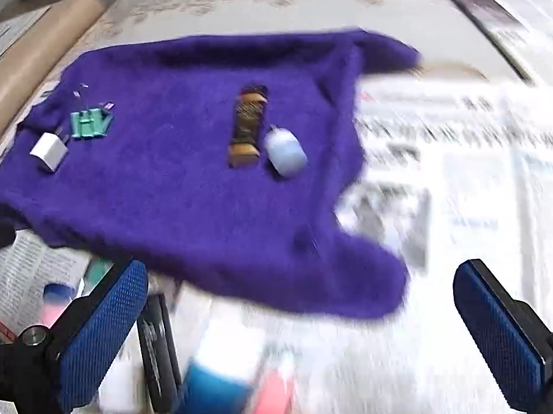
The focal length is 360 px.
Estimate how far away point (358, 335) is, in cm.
18.1
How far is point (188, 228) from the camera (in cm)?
23.6
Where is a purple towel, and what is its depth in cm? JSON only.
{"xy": [189, 179], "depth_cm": 26.1}
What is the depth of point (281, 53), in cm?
32.3
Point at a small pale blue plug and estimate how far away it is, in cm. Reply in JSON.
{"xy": [287, 153], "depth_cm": 24.4}
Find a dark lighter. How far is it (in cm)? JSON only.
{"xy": [249, 127], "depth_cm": 27.2}
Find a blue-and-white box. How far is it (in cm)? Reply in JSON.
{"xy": [212, 386], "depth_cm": 14.3}
